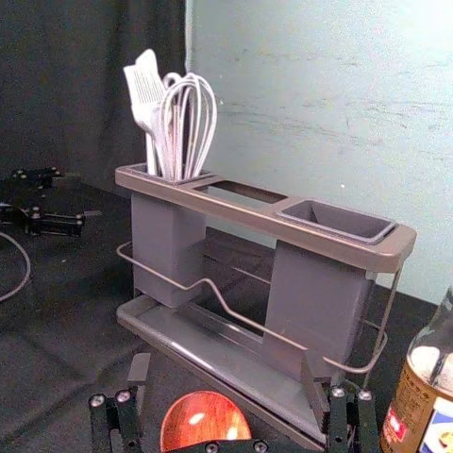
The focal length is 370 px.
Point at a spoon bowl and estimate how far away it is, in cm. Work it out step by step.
Pixel: (202, 421)
Edges: (161, 425), (242, 411)
Span in pixels = √((242 - 161)² + (425 - 411)²) = 82 px
Real span ≈ 5.6 cm
Depth = focal length × real span / span in pixels = 370 × 5.6 / 82 = 25.3 cm
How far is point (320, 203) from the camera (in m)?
0.26
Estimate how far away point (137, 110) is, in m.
0.30
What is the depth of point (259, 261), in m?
0.53
